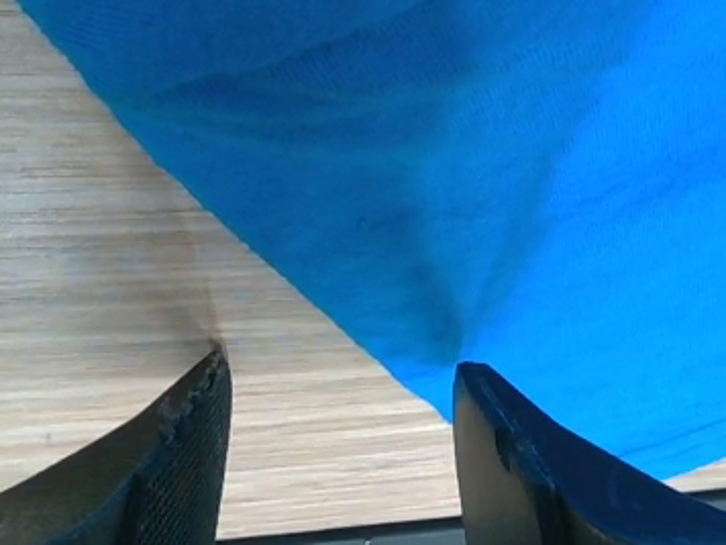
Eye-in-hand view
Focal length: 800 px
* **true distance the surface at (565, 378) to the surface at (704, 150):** 6.7 cm
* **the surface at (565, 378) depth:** 17.2 cm
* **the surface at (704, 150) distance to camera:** 11.9 cm
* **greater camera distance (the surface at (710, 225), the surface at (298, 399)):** The surface at (298, 399)
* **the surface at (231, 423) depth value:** 16.9 cm
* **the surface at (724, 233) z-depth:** 13.8 cm
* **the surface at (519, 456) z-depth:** 9.8 cm
